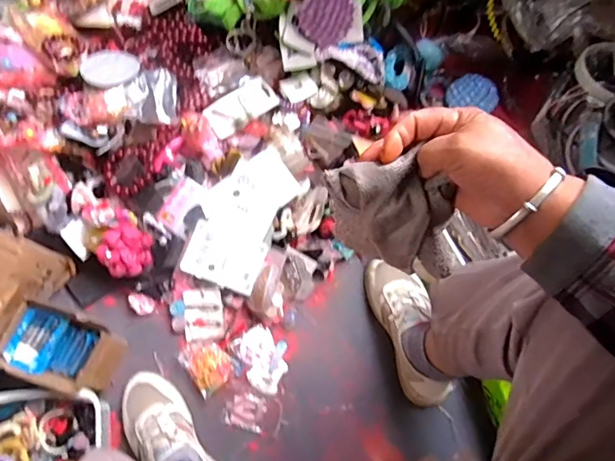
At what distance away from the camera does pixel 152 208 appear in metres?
0.797

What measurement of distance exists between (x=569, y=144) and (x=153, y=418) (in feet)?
2.659

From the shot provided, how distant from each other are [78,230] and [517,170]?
2.228 feet

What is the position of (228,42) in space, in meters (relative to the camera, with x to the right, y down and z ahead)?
(-0.149, -0.354, 0.854)

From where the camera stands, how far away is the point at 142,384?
717 mm

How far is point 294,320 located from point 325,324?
53mm

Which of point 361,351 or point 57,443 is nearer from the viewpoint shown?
point 57,443

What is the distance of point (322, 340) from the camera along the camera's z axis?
2.614ft

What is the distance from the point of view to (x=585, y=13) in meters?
0.852

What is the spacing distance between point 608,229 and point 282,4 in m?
0.673

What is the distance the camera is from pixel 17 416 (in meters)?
0.641

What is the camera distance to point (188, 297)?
77.7 centimetres

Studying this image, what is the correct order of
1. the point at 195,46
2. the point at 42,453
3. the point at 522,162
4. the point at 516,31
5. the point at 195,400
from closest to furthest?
the point at 522,162, the point at 42,453, the point at 195,400, the point at 195,46, the point at 516,31

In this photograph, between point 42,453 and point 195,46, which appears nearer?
point 42,453

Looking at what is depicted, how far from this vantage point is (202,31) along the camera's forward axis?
0.855 metres

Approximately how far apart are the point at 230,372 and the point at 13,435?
30.8 cm

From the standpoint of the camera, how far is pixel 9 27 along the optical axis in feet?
2.685

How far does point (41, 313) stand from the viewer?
0.673 meters

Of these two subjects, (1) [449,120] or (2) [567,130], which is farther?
(2) [567,130]

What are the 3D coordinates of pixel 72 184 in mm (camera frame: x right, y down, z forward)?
(-399, -78, 768)

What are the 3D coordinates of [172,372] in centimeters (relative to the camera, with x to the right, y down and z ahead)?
(-21.9, 22.8, 75.5)

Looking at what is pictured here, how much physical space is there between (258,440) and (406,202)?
52.1cm

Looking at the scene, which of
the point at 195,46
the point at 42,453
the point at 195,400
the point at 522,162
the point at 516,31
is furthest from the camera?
the point at 516,31
